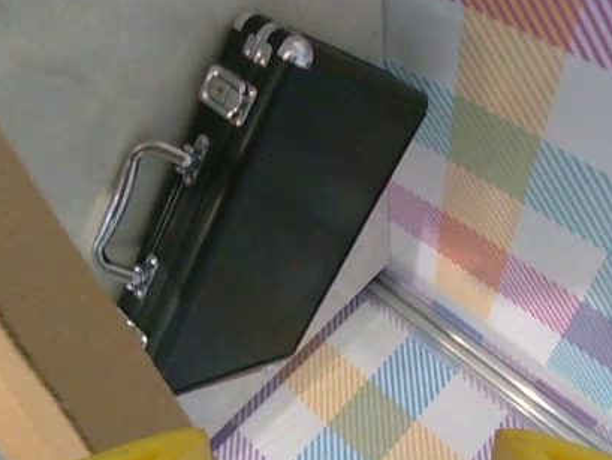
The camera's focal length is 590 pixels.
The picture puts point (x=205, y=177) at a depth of thirty-nine centimetres.
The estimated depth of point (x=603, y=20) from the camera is thirty-six centimetres.
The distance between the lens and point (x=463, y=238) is sixty-six centimetres.
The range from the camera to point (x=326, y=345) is eighty-seven centimetres.
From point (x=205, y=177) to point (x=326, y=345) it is fifty-three centimetres.
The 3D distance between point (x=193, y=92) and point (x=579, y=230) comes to thirty-five centimetres.
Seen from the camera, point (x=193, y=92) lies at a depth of forty centimetres.
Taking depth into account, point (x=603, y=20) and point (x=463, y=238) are thirty-three centimetres apart.
